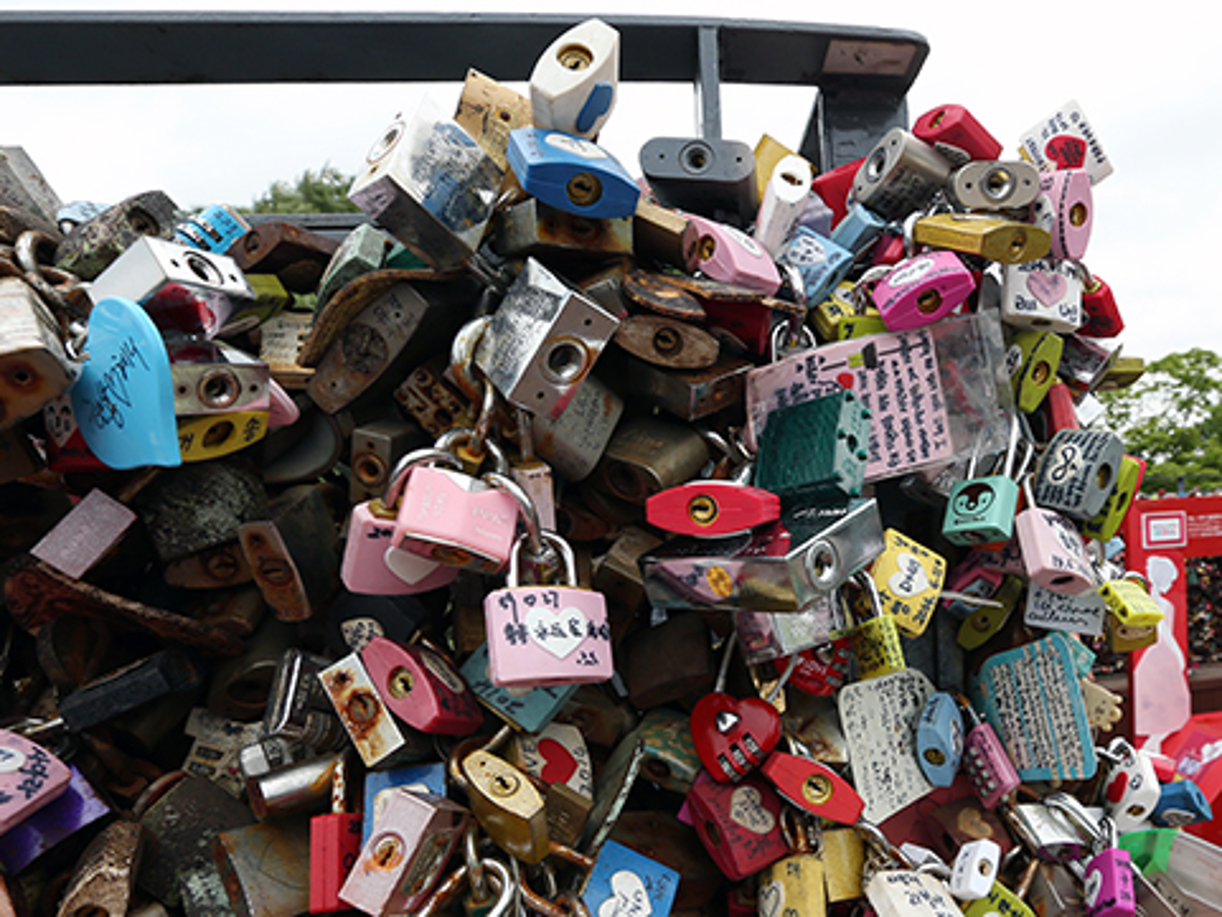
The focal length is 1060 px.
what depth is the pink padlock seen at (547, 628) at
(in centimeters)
42.1 cm

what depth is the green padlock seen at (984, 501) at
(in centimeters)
50.9 cm

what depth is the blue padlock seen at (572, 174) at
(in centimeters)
44.6 cm

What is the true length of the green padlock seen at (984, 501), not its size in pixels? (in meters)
0.066 m

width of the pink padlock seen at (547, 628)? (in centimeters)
5.0 cm

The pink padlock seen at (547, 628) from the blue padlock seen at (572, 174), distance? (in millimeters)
189 mm

